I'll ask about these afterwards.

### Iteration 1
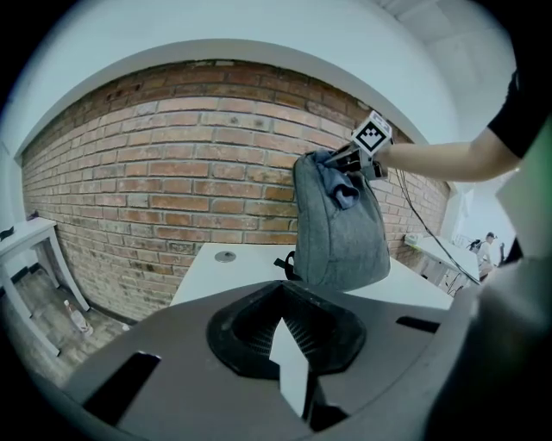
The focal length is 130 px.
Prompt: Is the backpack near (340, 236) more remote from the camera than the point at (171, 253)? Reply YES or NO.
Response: NO

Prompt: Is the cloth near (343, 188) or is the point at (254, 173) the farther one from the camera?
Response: Of the pair the cloth near (343, 188) and the point at (254, 173), the one farther out is the point at (254, 173).

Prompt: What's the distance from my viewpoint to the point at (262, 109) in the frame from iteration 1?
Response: The point at (262, 109) in the frame from iteration 1 sits 36.7 cm from the camera.

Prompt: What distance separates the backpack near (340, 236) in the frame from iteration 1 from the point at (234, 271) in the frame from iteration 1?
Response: Measured point to point, the backpack near (340, 236) in the frame from iteration 1 and the point at (234, 271) in the frame from iteration 1 are 28.3 cm apart.


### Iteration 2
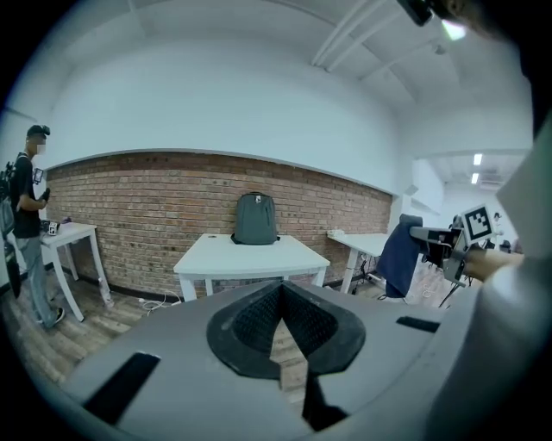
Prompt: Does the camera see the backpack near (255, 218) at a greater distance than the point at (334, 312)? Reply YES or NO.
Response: YES

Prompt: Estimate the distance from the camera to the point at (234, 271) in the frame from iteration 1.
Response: The point at (234, 271) in the frame from iteration 1 sits 32.7 cm from the camera.

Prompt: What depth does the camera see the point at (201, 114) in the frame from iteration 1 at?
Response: The camera sees the point at (201, 114) in the frame from iteration 1 at a depth of 32.7 cm.

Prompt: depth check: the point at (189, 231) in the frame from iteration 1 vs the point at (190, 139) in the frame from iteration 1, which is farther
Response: Between the point at (189, 231) in the frame from iteration 1 and the point at (190, 139) in the frame from iteration 1, the greater distance from the camera belongs to the point at (189, 231) in the frame from iteration 1.

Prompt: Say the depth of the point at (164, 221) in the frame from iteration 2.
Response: The point at (164, 221) in the frame from iteration 2 lies at roughly 89.6 cm from the camera.

